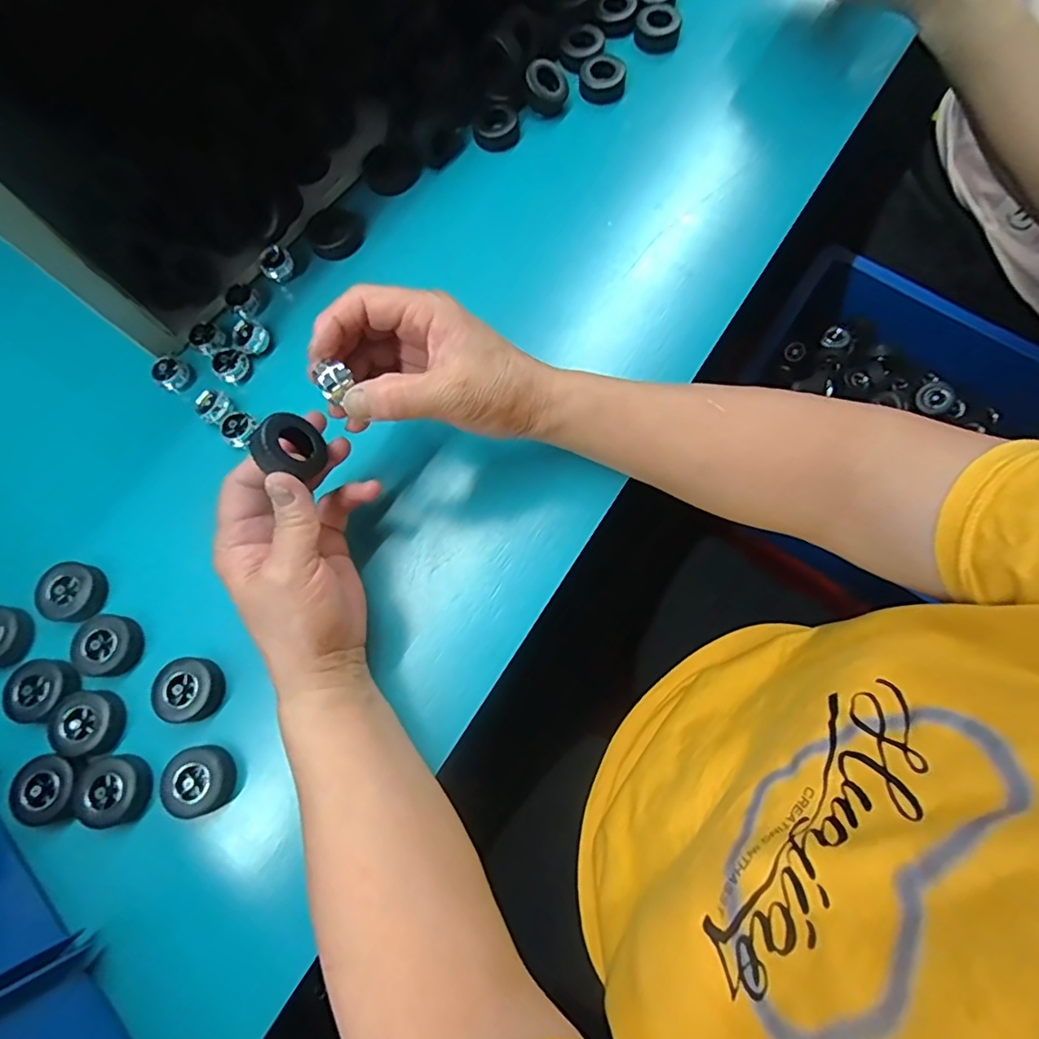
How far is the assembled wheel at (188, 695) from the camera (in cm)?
33.4
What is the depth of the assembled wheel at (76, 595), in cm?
35.4
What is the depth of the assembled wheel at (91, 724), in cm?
33.1
